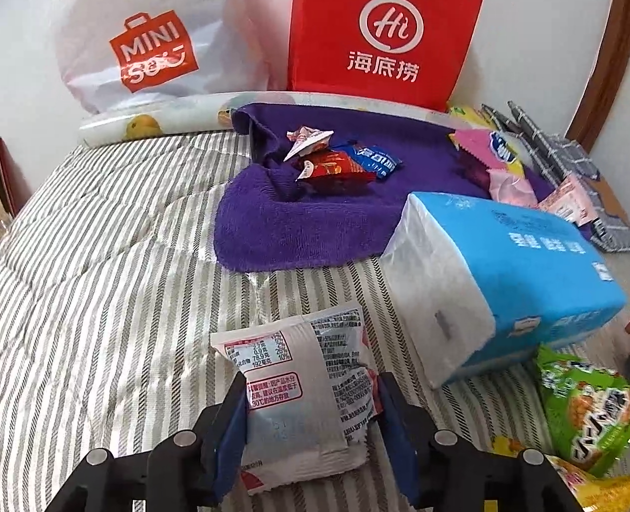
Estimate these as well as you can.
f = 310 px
distance camera to point <98, 104> (cm): 27.0
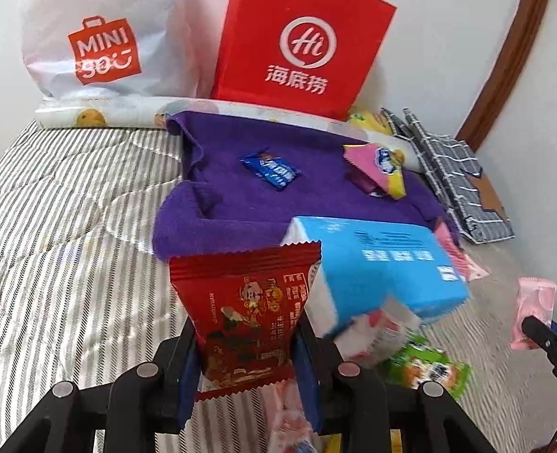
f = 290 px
distance camera to point <258, 141> (cm): 36.6
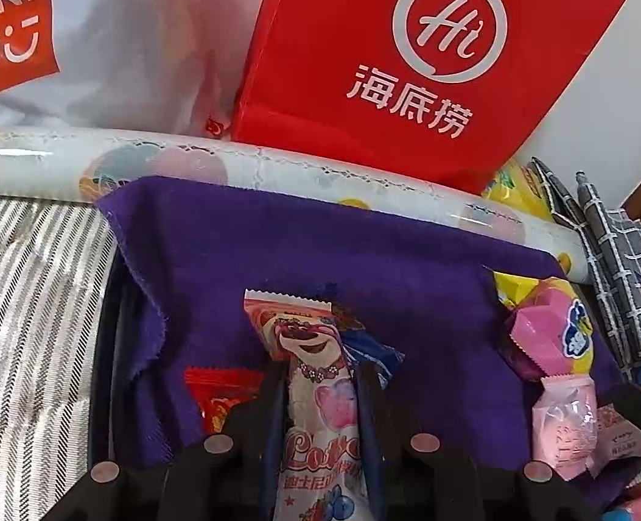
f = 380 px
distance camera to point <599, 244> (cm): 32.3
